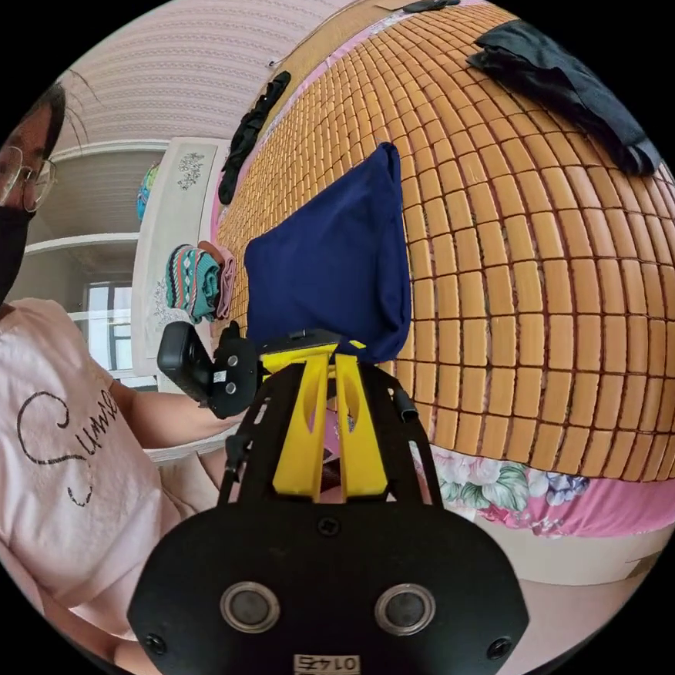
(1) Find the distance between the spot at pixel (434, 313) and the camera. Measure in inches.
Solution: Depth: 7.5 inches.
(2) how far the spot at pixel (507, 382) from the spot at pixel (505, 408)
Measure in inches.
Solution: I'd say 0.9 inches.
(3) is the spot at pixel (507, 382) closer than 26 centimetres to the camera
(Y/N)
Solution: Y.
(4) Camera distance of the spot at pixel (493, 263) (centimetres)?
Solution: Maybe 14.4 centimetres.
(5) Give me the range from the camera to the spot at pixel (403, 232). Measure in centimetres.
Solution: Estimated at 20.7 centimetres.
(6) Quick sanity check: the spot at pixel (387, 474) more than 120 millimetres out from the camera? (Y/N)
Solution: N.
